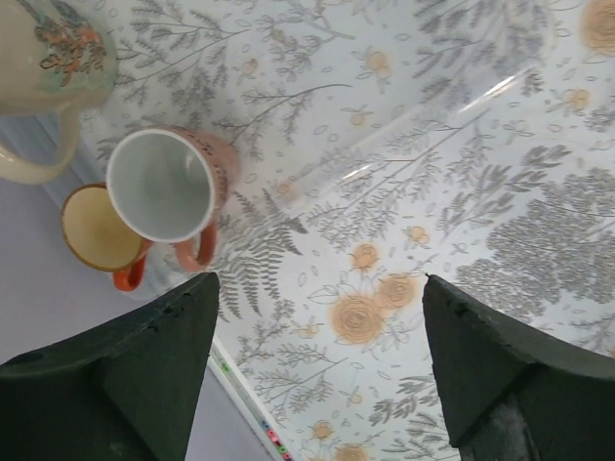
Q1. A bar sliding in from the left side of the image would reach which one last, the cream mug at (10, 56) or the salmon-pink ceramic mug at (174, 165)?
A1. The salmon-pink ceramic mug

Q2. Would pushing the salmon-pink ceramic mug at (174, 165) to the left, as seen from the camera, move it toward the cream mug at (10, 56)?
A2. Yes

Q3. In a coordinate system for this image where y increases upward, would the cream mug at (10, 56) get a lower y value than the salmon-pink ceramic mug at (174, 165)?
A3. No

